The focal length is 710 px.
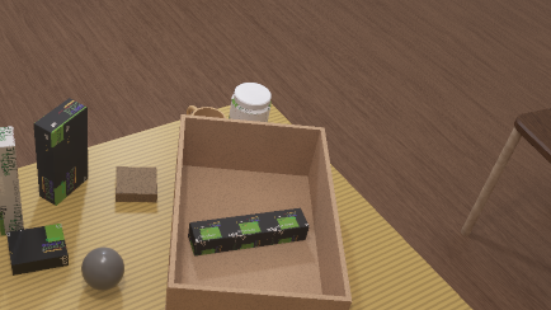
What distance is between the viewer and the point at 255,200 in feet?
4.236

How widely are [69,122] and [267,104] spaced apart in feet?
1.268

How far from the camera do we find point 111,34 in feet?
9.100

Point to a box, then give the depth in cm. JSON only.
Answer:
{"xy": [136, 184], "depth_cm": 124.1}

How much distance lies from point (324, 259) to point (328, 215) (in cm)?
7.3

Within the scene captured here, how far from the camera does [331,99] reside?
8.830 ft

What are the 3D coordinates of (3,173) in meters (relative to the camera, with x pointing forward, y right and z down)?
(1.045, -0.414, 0.028)

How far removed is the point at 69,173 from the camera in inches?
46.93

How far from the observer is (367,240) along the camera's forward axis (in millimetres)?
1269

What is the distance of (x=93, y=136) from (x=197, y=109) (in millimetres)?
1085

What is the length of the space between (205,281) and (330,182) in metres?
0.264

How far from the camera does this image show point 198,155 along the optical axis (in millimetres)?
1311

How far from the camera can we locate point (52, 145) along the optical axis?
3.632ft

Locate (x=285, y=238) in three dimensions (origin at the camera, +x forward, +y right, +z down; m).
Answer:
(1.216, 0.015, 0.142)

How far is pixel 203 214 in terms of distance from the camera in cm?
124.4

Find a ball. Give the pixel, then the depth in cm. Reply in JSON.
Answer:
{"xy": [103, 268], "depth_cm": 105.0}
